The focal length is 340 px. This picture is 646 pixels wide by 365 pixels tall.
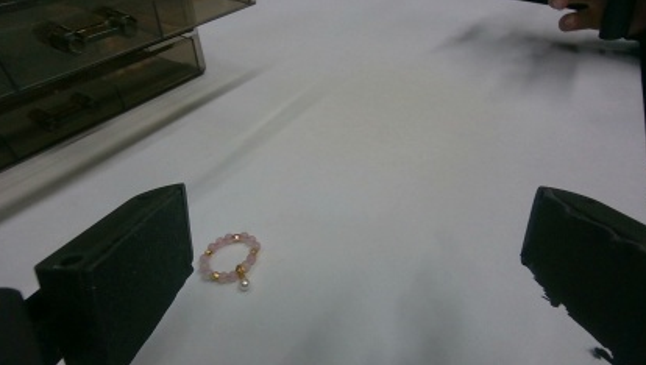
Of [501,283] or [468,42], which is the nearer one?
[501,283]

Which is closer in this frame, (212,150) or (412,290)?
(412,290)

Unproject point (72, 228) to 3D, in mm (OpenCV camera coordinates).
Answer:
(-129, 24, 173)

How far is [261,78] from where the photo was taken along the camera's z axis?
29.9 cm

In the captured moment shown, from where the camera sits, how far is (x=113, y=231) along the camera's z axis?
0.217 ft

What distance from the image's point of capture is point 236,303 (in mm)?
145

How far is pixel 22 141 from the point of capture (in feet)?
0.670

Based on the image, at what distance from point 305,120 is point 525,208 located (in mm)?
154

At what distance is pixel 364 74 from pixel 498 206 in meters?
0.176

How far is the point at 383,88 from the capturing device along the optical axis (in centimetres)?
29.2

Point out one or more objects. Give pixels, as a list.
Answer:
- little pink bead ring (230, 259)

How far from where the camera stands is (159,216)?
7.5cm

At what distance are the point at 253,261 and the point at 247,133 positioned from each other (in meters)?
0.108

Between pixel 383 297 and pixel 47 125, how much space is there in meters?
0.226

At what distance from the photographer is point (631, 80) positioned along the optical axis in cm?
31.5

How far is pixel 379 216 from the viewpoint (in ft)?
0.605

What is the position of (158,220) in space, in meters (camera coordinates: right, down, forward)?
(-0.036, 0.008, 0.075)
